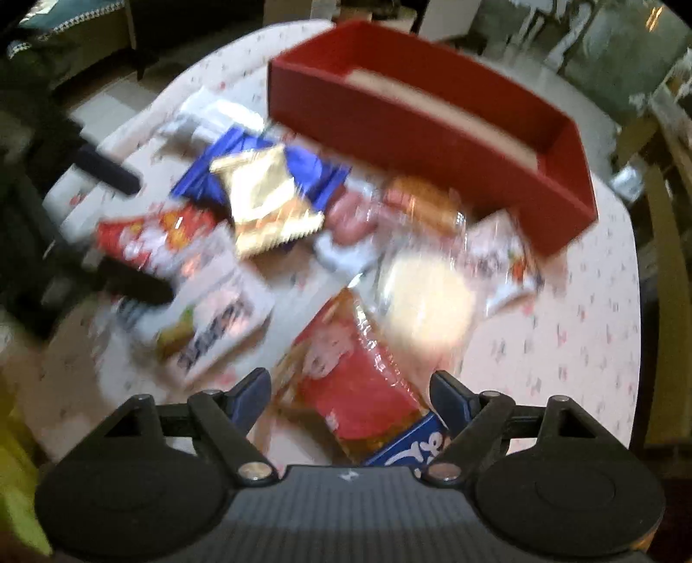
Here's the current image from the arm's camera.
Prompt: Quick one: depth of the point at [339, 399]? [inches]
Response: Depth: 5.5 in.

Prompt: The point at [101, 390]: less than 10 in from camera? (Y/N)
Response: Y.

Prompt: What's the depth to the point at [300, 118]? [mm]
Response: Roughly 239 mm from the viewpoint.

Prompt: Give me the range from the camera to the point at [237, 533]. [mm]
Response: Around 38 mm.

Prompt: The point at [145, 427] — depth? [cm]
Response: 6.4 cm.

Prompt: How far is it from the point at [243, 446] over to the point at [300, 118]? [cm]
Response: ~25.6 cm

